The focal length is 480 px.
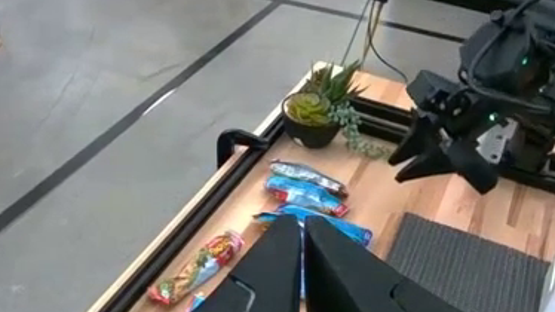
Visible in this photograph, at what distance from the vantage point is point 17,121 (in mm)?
2219

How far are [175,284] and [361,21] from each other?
2685 mm

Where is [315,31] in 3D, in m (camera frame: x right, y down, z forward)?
(0.222, -0.739, 2.874)

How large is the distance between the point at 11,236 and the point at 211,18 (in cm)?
181.9

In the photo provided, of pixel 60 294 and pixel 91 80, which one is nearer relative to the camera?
pixel 60 294

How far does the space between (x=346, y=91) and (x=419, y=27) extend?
2424 mm

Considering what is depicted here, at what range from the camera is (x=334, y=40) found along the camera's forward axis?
278.0cm

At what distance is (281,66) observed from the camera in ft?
8.468

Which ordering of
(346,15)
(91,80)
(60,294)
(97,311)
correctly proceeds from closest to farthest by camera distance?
(97,311), (60,294), (91,80), (346,15)

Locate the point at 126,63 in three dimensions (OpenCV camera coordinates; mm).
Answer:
(-834, -512, 2612)

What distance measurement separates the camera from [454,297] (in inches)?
22.75

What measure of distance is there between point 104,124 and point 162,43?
77.2 centimetres

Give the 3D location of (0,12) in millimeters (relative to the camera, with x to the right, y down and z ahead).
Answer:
(-1834, -948, 3071)

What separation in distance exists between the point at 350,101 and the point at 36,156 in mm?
1669

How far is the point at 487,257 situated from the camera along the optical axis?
2.050 feet

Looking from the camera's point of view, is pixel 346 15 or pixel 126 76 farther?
pixel 346 15

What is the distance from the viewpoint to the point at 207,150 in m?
2.058

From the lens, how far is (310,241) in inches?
3.57

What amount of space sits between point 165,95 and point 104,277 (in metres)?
1.068

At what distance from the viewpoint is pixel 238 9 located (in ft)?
10.172

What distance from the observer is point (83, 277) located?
5.150 ft

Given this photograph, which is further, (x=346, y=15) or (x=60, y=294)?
(x=346, y=15)

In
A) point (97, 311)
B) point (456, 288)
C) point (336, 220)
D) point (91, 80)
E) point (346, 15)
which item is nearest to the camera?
point (97, 311)
